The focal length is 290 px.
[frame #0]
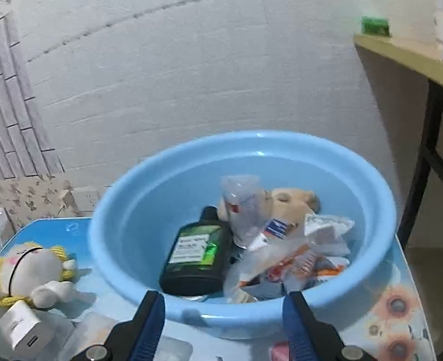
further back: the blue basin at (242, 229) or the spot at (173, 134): The spot at (173, 134)
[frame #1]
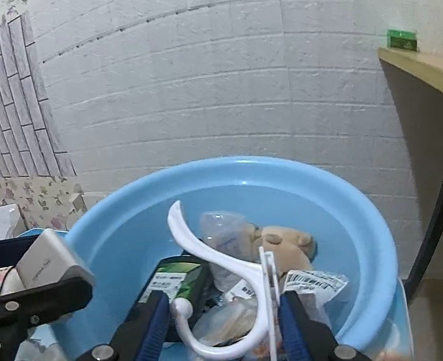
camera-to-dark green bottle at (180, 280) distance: 24.5 cm
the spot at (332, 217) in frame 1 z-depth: 23.5 cm
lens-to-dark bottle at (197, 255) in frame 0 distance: 26.5 cm
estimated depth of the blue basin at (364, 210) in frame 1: 20.0 cm
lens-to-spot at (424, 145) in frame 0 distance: 52.5 cm
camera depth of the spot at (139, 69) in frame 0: 66.9 cm
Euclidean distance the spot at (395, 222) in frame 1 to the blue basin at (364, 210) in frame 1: 58.3 cm
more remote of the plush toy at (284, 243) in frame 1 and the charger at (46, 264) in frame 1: The plush toy
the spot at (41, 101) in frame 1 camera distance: 77.1 cm
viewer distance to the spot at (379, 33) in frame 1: 46.8 cm
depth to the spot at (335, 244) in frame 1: 22.5 cm
